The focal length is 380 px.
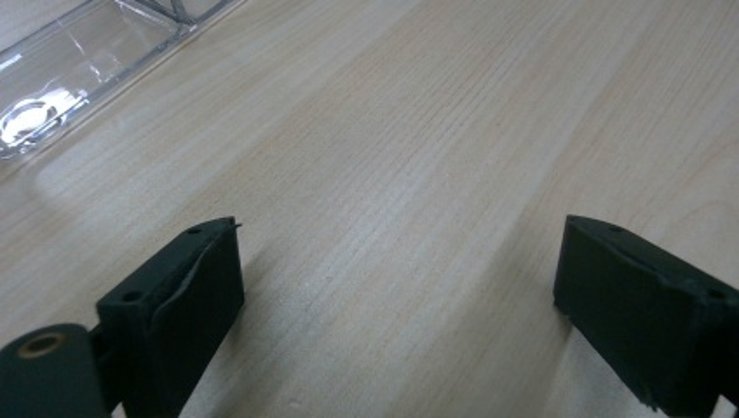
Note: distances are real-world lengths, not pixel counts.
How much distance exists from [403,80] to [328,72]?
1.23 inches

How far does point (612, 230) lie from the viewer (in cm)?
8.1

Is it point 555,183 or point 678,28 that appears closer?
point 555,183

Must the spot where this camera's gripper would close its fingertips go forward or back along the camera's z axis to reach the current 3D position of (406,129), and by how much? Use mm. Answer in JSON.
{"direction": "forward", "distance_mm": 29}

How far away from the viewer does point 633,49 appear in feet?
0.546

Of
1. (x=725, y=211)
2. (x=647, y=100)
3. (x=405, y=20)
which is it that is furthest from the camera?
(x=405, y=20)

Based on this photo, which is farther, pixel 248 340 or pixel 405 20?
pixel 405 20

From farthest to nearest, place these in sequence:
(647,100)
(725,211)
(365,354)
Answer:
(647,100)
(725,211)
(365,354)

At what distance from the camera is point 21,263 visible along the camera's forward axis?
11.5 centimetres

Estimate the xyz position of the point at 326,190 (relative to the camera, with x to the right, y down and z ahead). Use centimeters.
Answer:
(-1.5, -0.6, 12.9)

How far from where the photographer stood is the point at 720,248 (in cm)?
12.0

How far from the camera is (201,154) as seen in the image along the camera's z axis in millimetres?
135

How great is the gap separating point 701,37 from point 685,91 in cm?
4.0

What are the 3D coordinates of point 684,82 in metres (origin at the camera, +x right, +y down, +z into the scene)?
(0.131, -0.053, 0.157)

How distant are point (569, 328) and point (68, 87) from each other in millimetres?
200

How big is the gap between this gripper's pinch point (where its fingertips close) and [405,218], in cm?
1.2

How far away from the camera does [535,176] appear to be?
0.133 meters

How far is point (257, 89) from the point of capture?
0.151 metres

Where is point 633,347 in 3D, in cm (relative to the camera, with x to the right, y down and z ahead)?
(4.8, 2.5, 6.8)

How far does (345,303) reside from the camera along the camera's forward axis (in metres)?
0.110

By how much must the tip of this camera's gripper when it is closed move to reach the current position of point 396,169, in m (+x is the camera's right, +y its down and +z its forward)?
(0.000, -0.021, 0.020)

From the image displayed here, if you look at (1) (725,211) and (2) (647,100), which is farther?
(2) (647,100)

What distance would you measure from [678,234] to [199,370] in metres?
0.144

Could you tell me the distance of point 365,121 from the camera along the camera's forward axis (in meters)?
0.144

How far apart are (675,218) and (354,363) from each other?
115 mm

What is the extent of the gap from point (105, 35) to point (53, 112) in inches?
1.76

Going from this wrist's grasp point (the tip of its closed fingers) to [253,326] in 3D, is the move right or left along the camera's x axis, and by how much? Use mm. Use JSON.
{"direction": "left", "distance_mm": 42}
